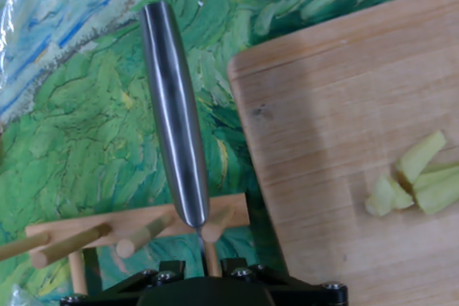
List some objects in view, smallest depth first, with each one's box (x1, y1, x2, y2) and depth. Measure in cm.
1. green vegetable piece: [365, 175, 414, 217], 27.0 cm
2. green vegetable piece: [396, 131, 446, 184], 27.1 cm

